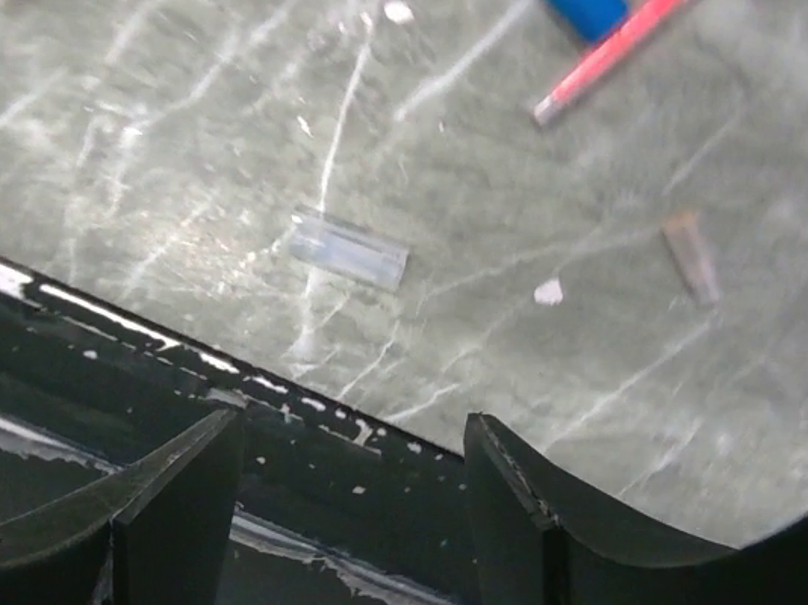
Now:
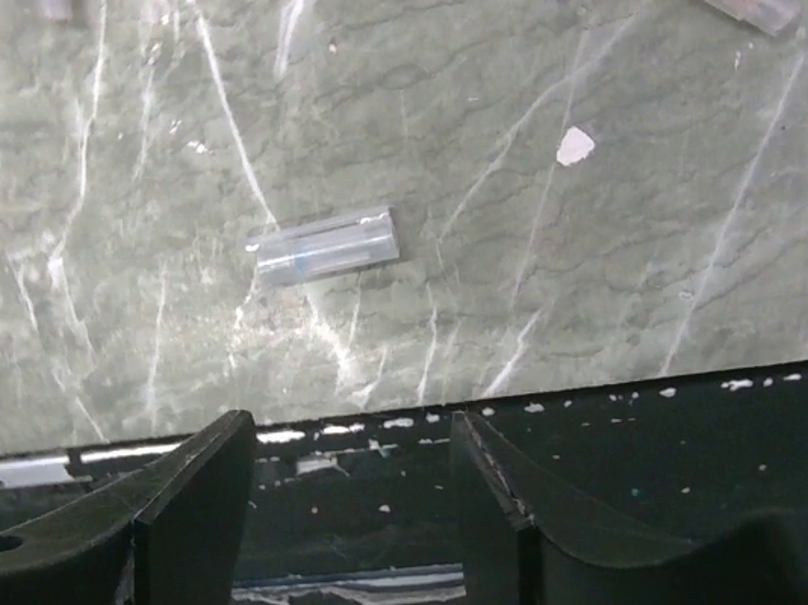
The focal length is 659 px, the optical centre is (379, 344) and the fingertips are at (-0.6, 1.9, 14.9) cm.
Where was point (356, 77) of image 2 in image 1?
[443, 156]
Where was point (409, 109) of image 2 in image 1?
[463, 200]
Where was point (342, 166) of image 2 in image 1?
[394, 206]
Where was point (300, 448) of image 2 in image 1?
[228, 380]
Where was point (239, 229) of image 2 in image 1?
[293, 199]
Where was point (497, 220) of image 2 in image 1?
[471, 307]
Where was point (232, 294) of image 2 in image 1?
[255, 240]
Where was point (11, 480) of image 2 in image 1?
out of view
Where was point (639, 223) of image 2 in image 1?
[557, 365]
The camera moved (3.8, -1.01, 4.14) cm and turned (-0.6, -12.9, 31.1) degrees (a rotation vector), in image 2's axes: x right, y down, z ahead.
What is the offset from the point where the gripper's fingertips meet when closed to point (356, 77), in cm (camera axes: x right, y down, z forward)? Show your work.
In image 1: (443, 156)
Lens distortion: small
Corrected for the turn = (443, 156) rotated by (0.6, 12.9, -31.1) degrees = (477, 97)
Disparity in x = 477 − 356 = 121 px
Pixels from centre = 477 − 379 = 98 px
Depth = (focal length × move right − pixels from centre × move ahead) / disparity = (659 × 3.8 − 98 × 4.14) / 121 = (2504.2 − 405.72) / 121 = 2098.48 / 121 = 17.3 cm
Right of the camera = (x − centre x) × depth / focal length = (356 − 379) × 17.3 / 659 = -0.6 cm
Down from the camera = (y − centre y) × depth / focal length = (77 − 344) × 17.3 / 659 = -7.0 cm
Offset = (right, down, depth) − fingertips = (-0.6, -7.0, 17.3) − (-0.6, 1.9, 14.9) = (0.0, -8.9, 2.4) cm
Is that point where the fingertips would close? no
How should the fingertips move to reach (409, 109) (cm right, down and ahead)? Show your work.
In image 1: (463, 200)
Lens distortion: small
Corrected for the turn = (463, 200) rotated by (0.6, 12.9, -31.1) degrees = (519, 123)
Disparity in x = 519 − 409 = 110 px
Pixels from centre = 519 − 379 = 140 px
Depth = (focal length × move right − pixels from centre × move ahead) / disparity = (659 × 3.8 − 140 × 4.14) / 110 = (2504.2 − 579.6) / 110 = 1924.6 / 110 = 17.5 cm
Right of the camera = (x − centre x) × depth / focal length = (409 − 379) × 17.5 / 659 = 0.8 cm
Down from the camera = (y − centre y) × depth / focal length = (109 − 344) × 17.5 / 659 = -6.2 cm
Offset = (right, down, depth) − fingertips = (0.8, -6.2, 17.5) − (-0.6, 1.9, 14.9) = (1.4, -8.1, 2.6) cm
Is that point where the fingertips would close? no
